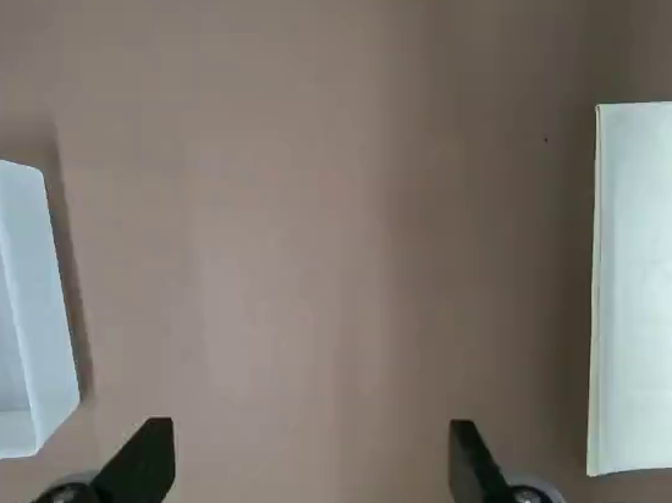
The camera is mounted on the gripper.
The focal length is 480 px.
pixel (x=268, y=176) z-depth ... 22.4 inches
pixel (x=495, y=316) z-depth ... 23.1 inches
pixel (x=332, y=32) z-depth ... 21.8 inches
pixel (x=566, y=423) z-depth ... 23.7 inches
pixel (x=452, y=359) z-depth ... 23.3 inches
